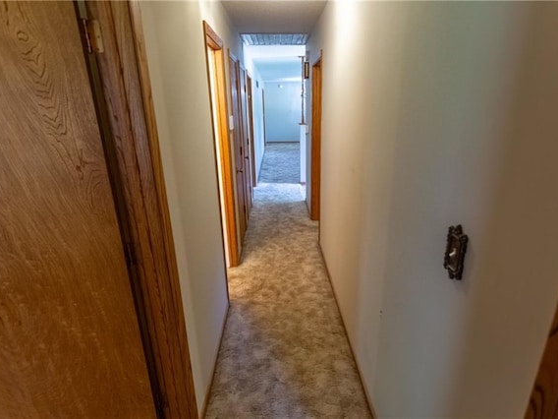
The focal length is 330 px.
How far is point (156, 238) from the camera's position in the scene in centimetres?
117

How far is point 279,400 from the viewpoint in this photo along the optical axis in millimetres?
1805

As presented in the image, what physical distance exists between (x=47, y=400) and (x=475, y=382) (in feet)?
5.17

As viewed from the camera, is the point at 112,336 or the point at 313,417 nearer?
the point at 112,336

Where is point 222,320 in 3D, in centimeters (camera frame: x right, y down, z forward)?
(-40, 78, 234)

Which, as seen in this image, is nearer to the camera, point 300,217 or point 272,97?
point 300,217

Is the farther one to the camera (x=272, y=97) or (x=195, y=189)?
(x=272, y=97)

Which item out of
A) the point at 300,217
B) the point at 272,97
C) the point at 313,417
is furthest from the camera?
the point at 272,97

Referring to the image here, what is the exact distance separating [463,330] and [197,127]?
1.51m

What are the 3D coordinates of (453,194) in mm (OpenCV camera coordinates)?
(464, -41, 867)

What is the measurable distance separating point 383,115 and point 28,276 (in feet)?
4.87

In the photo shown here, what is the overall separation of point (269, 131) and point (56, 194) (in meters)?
11.8

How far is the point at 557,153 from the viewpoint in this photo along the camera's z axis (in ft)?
1.77

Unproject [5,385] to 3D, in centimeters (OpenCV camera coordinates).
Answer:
(-105, 67, 128)

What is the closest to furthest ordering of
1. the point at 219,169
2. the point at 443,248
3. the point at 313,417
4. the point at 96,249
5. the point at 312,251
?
the point at 443,248
the point at 96,249
the point at 313,417
the point at 219,169
the point at 312,251

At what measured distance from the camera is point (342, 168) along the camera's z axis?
2293 mm

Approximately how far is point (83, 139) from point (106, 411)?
3.84ft

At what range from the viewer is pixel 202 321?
179cm

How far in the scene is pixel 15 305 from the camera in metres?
1.20

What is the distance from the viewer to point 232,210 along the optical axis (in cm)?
304

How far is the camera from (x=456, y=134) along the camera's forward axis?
2.77 feet

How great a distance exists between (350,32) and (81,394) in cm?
226

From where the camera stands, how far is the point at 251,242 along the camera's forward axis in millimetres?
3747
